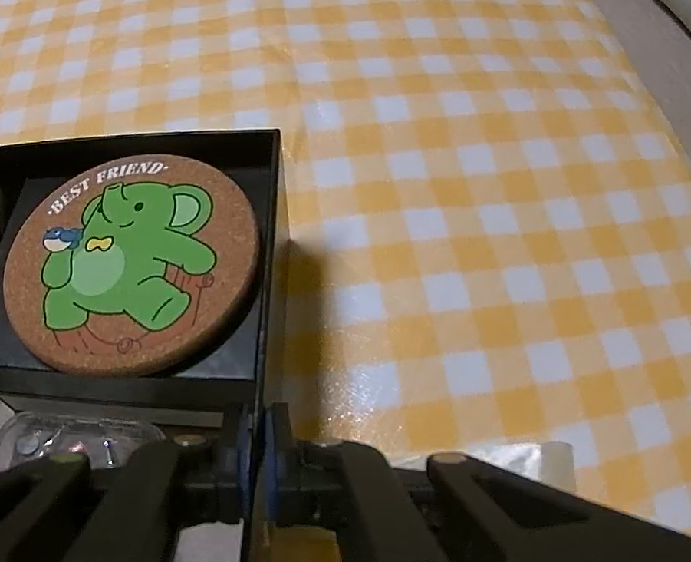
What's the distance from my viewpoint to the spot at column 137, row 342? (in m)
0.173
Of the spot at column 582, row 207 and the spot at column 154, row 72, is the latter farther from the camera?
Yes
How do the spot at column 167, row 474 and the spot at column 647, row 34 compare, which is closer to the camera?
spot at column 167, row 474
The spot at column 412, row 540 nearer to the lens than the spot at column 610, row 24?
Yes
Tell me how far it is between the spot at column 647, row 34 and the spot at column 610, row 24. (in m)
0.035
